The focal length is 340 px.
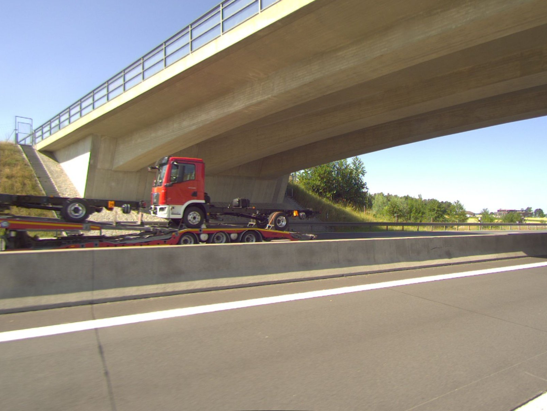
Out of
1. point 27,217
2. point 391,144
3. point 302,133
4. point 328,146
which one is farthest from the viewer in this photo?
point 328,146

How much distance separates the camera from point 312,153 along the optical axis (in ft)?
83.7

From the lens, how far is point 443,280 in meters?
7.09

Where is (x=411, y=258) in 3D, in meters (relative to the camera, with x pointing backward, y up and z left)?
(-8.93, -1.36, -3.67)

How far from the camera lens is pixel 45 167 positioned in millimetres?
10296

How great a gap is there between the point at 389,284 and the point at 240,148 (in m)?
17.3

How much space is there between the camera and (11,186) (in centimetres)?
983

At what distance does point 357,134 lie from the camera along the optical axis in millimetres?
23089

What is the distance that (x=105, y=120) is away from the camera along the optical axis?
20.4 meters

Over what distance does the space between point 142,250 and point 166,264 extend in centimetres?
45

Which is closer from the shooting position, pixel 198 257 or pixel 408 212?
pixel 198 257

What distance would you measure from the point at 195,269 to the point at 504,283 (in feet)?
20.5

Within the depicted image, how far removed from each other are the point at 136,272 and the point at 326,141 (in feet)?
68.4

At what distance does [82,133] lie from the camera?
22967 mm

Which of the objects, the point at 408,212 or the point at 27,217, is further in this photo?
the point at 408,212

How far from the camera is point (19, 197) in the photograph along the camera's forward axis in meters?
10.1

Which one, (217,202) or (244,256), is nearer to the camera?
(244,256)

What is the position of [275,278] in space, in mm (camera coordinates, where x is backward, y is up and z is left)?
(-6669, -1383, -31)

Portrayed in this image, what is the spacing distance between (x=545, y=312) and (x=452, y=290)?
1405 millimetres

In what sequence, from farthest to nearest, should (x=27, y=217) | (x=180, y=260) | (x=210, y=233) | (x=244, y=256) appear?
(x=210, y=233), (x=27, y=217), (x=244, y=256), (x=180, y=260)

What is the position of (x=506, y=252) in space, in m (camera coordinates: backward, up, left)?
(-11.33, -1.53, -7.87)

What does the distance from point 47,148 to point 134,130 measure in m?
9.48

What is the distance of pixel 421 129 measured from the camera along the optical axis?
67.0ft
